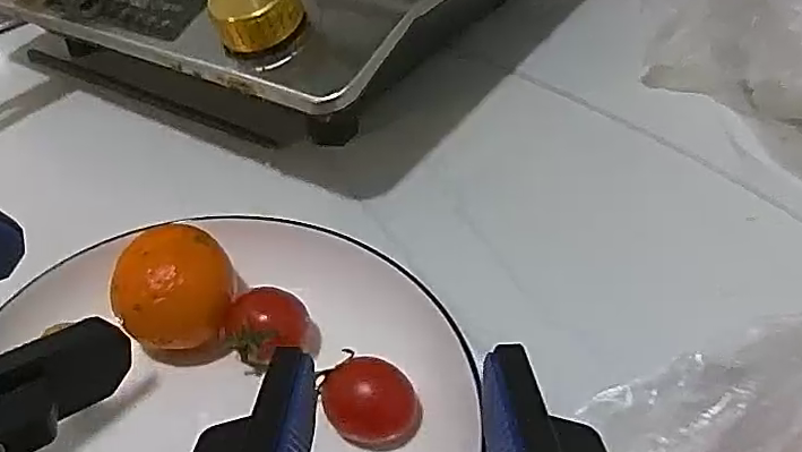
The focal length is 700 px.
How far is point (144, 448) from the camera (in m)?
0.20
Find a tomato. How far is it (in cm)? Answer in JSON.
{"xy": [368, 402], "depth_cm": 19.7}
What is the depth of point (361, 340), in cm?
23.1
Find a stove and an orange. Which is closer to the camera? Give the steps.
Stove: pixel (319, 6), depth ≈ 30.2 cm
Orange: pixel (171, 287), depth ≈ 21.5 cm
Compare the depths: 21.5 < 30.2
Answer: orange
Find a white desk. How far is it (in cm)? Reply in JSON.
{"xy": [586, 167], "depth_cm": 33.1}
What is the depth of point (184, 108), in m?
0.38
